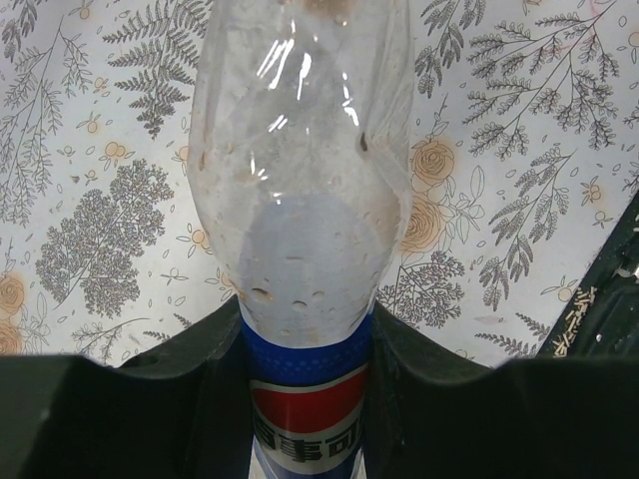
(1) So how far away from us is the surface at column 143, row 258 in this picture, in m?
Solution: 0.285
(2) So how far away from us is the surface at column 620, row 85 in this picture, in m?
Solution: 0.234
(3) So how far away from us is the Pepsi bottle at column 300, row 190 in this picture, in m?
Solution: 0.066
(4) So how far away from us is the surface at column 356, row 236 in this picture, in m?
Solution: 0.069
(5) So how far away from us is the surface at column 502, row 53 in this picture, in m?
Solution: 0.246
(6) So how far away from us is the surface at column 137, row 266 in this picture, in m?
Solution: 0.286
